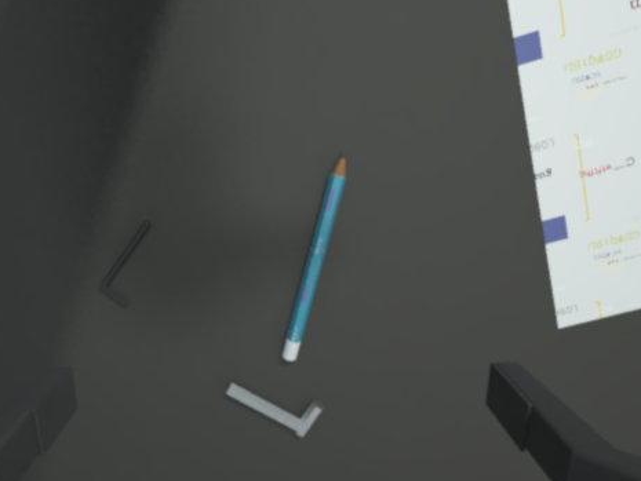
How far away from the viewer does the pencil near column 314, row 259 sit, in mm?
roughly 286 mm
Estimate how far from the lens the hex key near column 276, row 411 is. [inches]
roughly 12.4 in
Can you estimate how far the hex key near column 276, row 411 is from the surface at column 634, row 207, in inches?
roughly 10.8 in
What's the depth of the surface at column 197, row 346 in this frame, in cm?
roughly 30.5 cm
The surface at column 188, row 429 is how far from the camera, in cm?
roughly 32.2 cm
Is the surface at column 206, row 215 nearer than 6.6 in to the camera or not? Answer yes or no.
no
